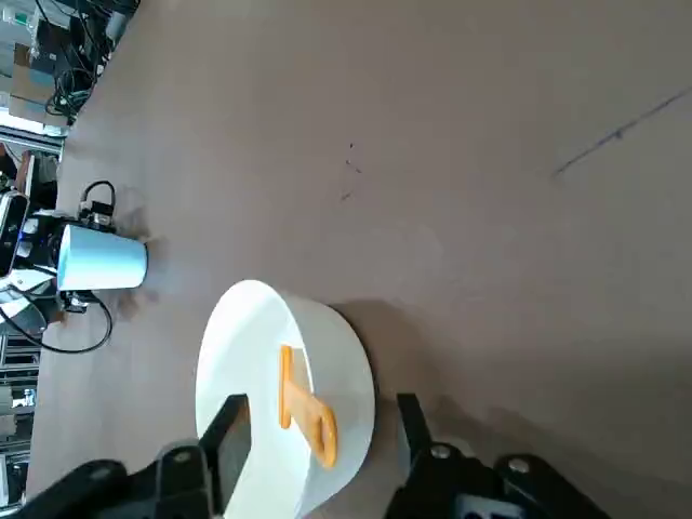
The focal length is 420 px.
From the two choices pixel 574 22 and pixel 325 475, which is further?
pixel 325 475

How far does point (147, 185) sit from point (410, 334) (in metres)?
0.479

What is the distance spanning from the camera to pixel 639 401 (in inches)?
4.71

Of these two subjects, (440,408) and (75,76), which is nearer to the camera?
(440,408)

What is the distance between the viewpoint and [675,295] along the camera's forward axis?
0.115 m

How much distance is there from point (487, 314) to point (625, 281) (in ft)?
0.158

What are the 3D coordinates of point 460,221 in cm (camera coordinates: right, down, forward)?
(4.6, -1.7, 17.2)

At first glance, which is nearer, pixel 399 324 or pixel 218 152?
pixel 399 324

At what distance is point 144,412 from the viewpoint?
46.2cm

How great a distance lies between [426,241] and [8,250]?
0.546 m

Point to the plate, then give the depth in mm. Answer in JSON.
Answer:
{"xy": [250, 336], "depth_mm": 245}

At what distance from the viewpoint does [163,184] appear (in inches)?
19.22

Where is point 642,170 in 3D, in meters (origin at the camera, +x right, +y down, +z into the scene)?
(0.088, -0.027, 0.124)

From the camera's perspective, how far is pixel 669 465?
4.45 inches

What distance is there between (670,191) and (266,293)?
0.572ft

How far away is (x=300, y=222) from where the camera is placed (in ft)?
0.866

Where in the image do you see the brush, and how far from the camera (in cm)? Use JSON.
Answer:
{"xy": [304, 406], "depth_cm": 17.1}

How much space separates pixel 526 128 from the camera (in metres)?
0.154

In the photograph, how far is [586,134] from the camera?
0.452ft
